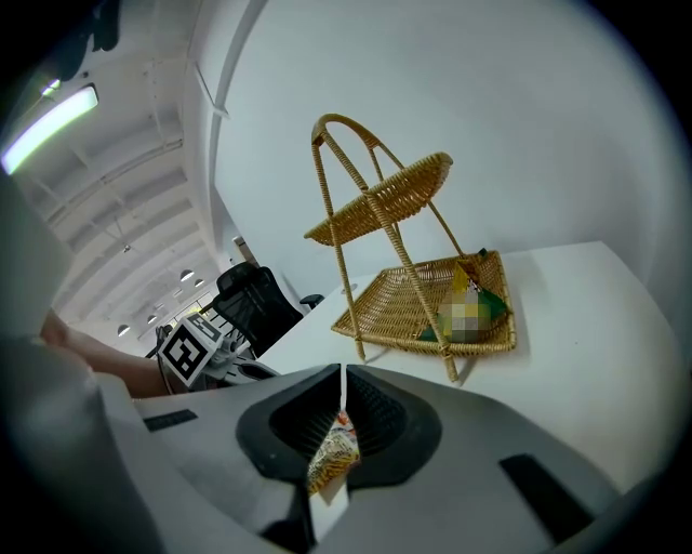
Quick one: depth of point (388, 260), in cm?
About 58.4 cm
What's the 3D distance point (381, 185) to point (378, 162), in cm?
About 38.7 cm
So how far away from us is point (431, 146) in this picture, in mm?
About 302 mm
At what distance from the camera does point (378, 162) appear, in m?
About 0.407 m
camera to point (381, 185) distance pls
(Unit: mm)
About 129 mm
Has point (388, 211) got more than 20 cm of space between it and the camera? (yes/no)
No
